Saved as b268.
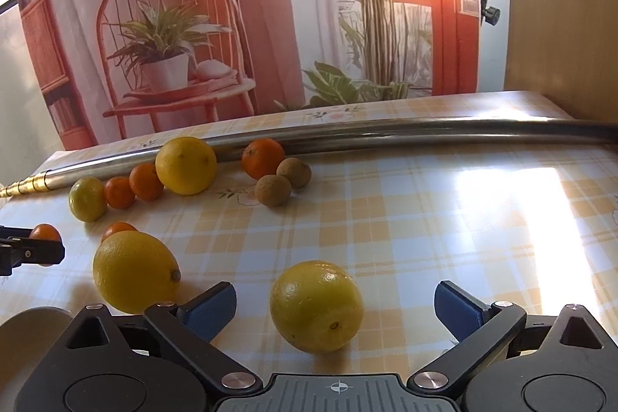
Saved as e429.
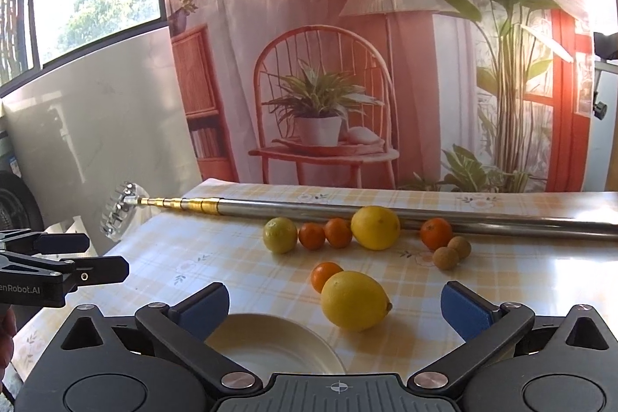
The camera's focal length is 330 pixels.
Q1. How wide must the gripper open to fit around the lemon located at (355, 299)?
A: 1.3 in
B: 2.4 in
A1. B

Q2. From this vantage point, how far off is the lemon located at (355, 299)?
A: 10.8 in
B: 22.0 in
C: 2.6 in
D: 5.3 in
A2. A

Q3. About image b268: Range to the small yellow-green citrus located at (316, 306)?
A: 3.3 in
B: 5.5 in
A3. B

